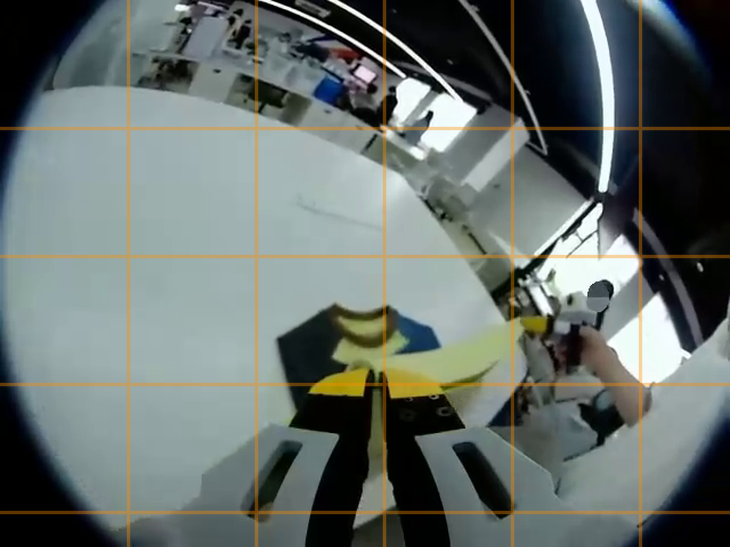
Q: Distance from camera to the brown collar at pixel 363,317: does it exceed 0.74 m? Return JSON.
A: {"estimate": false}
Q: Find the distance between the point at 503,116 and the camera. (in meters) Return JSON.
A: {"estimate_m": 3.37}
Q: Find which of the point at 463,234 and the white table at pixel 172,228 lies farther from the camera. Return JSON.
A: {"estimate": "point at 463,234"}
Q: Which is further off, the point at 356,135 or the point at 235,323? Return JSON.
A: {"estimate": "point at 356,135"}
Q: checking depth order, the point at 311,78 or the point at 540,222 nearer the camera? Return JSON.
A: {"estimate": "point at 311,78"}
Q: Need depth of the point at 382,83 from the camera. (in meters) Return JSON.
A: {"estimate_m": 5.28}
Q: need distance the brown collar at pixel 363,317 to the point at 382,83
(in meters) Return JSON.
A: {"estimate_m": 7.15}
